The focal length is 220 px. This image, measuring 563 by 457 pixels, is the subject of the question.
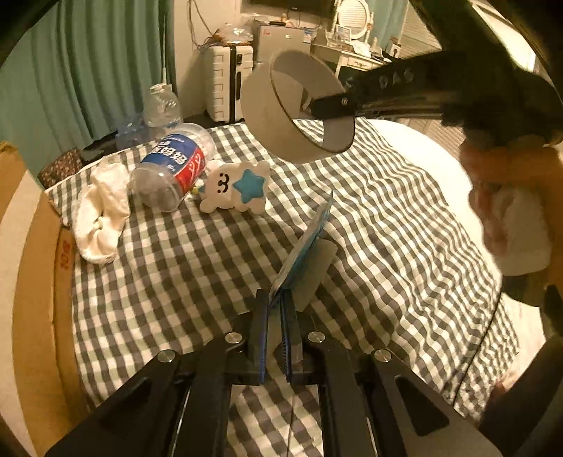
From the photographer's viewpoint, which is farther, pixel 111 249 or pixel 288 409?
pixel 111 249

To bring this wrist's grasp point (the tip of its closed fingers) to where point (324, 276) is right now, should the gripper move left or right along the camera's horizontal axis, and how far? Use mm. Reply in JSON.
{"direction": "right", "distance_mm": 44}

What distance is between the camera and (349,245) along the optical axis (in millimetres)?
197

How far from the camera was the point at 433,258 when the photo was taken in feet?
0.688

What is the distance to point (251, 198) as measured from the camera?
184 mm

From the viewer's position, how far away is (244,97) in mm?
107

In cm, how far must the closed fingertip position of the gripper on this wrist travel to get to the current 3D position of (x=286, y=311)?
3.3

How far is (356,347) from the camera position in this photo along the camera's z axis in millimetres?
148

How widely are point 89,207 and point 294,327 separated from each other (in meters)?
0.195

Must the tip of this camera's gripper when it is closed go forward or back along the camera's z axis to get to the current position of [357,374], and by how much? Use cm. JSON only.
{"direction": "back", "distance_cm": 6.8}

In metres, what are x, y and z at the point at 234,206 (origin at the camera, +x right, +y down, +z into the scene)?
(-0.034, -0.031, 0.192)

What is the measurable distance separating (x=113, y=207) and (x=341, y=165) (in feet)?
0.872

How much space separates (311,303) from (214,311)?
0.249ft

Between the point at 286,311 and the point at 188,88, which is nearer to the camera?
the point at 286,311

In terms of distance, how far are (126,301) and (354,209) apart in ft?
0.786

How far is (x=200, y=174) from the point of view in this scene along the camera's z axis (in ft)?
0.691

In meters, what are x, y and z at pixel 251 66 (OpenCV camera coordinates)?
(-0.131, -1.107, 1.037)

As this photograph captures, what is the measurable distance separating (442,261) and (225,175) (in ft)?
0.883

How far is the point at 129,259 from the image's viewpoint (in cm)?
16.6

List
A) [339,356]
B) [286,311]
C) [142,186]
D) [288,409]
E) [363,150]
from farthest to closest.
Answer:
[363,150] > [142,186] > [288,409] > [286,311] > [339,356]

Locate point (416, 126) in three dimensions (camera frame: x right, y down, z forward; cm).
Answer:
(145.7, -115.8, 159.7)

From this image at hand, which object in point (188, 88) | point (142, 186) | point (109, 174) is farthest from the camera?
point (188, 88)

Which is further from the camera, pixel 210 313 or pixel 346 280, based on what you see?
pixel 346 280

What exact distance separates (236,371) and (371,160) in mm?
312

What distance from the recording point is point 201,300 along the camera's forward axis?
15.9 centimetres

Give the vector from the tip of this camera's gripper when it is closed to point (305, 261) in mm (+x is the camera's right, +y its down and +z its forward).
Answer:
(28, -18, 47)

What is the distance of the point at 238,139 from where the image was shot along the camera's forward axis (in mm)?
268
